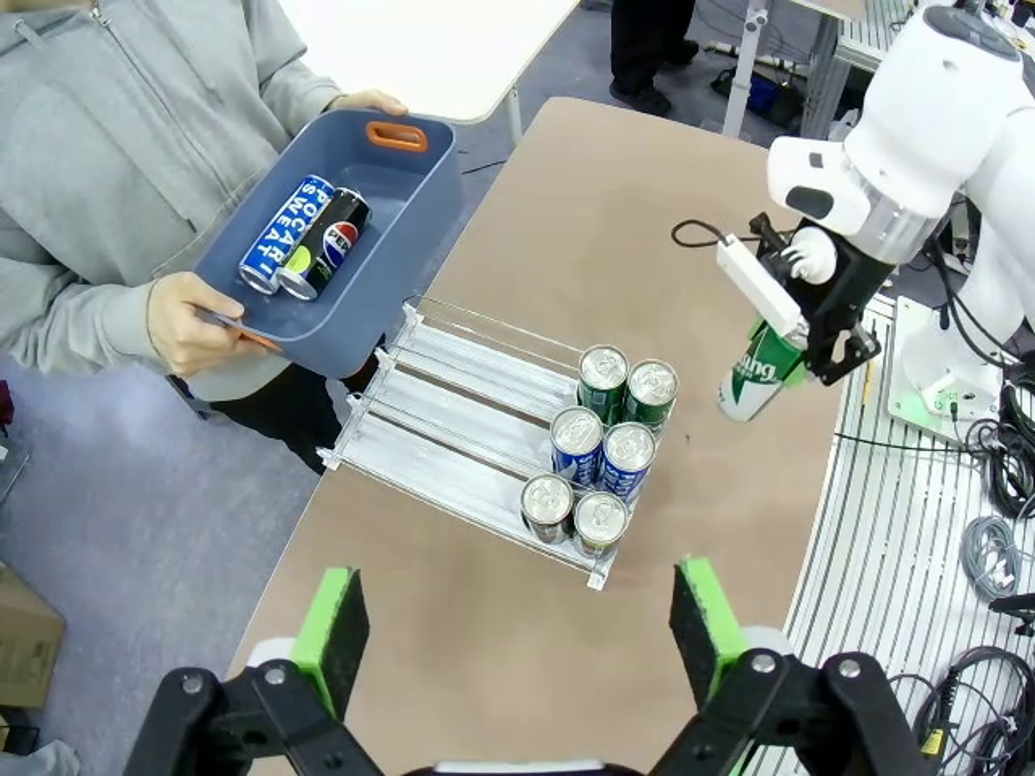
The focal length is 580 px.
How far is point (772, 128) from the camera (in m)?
2.21
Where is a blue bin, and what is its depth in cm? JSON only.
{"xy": [400, 162], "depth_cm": 62.6}
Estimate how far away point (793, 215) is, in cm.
83.9
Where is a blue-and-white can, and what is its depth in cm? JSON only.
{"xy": [631, 445], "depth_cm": 55.6}
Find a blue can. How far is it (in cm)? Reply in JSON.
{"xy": [285, 230], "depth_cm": 55.4}
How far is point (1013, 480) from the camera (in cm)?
72.0
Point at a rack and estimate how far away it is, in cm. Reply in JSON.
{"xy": [450, 421], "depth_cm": 73.0}
